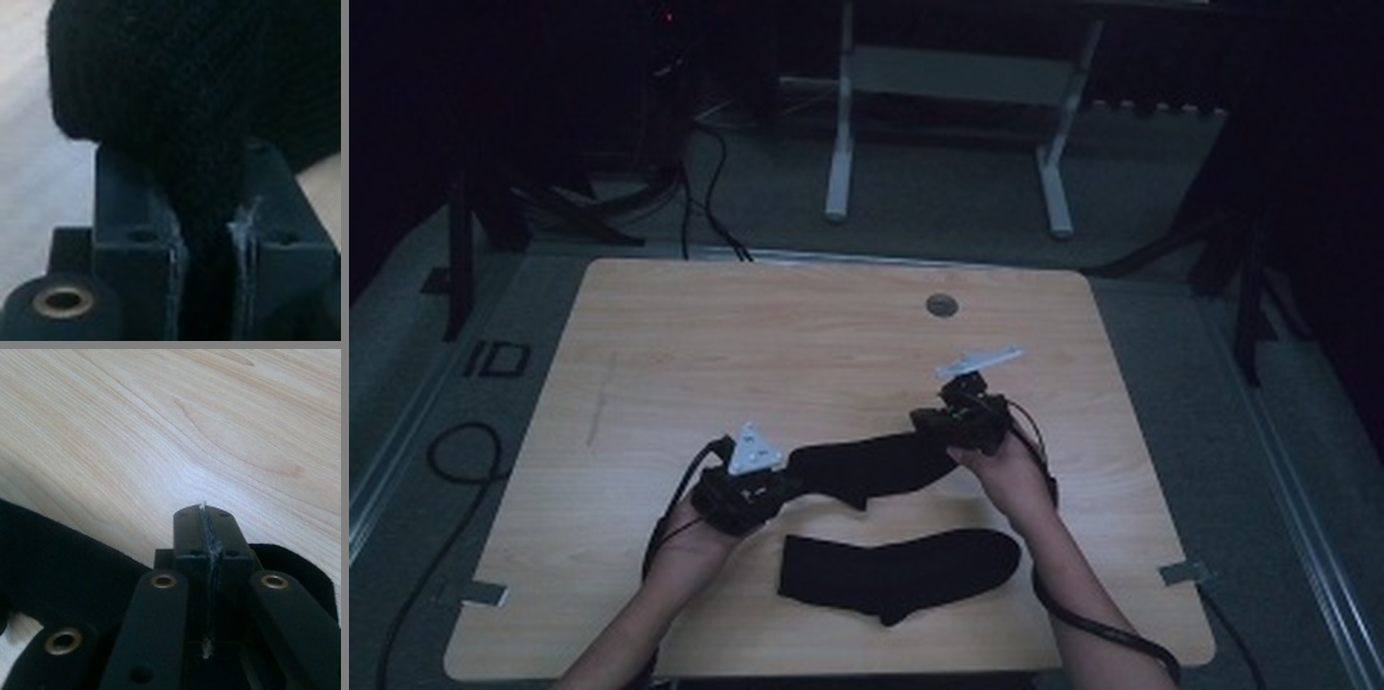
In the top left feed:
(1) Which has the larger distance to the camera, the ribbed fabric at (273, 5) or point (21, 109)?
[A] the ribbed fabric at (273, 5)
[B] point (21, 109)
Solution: B
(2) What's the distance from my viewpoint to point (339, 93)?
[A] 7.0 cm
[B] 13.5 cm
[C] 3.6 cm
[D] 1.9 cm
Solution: B
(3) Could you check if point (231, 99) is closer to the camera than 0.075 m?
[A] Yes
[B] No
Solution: B
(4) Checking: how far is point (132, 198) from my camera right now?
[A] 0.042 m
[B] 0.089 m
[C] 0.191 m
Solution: B
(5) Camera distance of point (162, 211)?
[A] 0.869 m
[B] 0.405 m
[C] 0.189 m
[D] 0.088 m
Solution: D
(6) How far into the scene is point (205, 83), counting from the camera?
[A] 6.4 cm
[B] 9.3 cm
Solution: B
